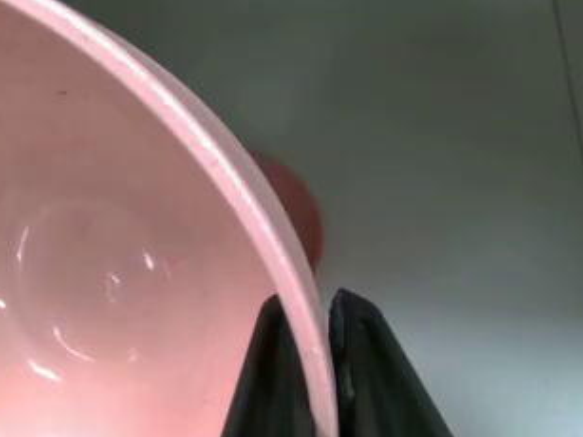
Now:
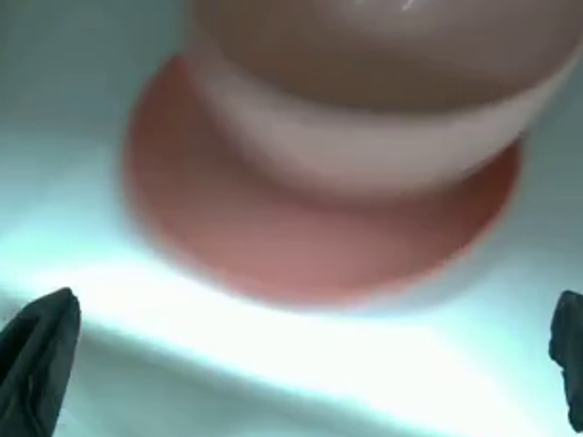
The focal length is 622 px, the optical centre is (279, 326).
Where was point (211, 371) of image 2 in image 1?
out of view
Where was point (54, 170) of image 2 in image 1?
out of view
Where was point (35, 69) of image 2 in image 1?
out of view
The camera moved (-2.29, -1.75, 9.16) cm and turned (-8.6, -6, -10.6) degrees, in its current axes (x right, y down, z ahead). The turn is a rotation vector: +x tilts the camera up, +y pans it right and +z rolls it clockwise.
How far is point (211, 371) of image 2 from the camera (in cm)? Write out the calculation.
Match in image 1: out of view, so can't triangulate
Depth ≈ 23.8 cm
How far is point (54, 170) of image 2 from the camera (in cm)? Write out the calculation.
Match in image 1: out of view, so can't triangulate
Depth ≈ 27.6 cm
